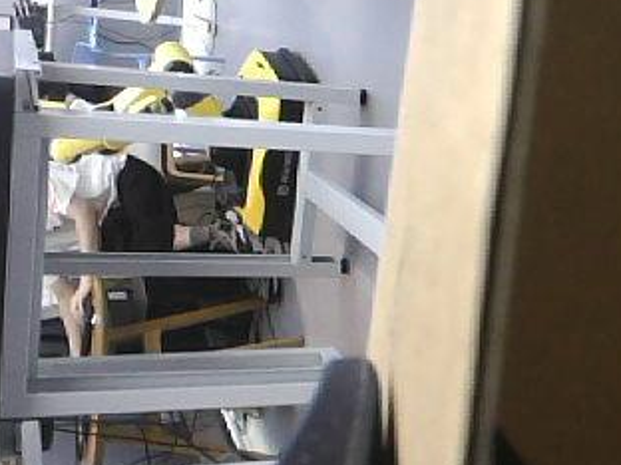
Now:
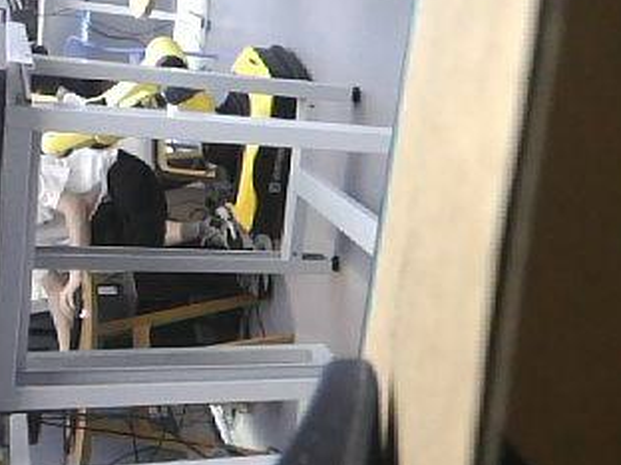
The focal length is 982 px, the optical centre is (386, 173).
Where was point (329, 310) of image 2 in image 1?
[339, 313]
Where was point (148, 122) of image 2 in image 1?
[156, 127]
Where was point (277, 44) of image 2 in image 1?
[284, 47]
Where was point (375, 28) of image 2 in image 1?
[381, 30]
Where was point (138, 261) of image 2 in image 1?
[148, 266]
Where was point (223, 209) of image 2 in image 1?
[232, 213]
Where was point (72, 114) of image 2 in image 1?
[80, 120]
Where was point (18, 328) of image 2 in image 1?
[30, 335]
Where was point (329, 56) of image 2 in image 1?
[335, 58]
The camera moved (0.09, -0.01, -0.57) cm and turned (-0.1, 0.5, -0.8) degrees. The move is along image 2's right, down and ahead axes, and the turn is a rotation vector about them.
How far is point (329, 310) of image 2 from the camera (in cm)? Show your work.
Same point in image 1: (339, 313)
Lens distortion: small
With the camera's turn undone = (339, 313) rotated by (0.1, -0.5, 0.8) degrees = (328, 311)
Shift in x = 328 − 329 = -1 px, too small to triangulate
Depth by eye ≈ 358.0 cm
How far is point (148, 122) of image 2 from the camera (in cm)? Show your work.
Same point in image 1: (156, 127)
Lens distortion: small
With the camera's turn undone = (156, 127) rotated by (0.1, -0.5, 0.8) degrees = (148, 122)
Shift in x = 148 − 148 = 0 px, too small to triangulate
Depth by eye ≈ 209.9 cm
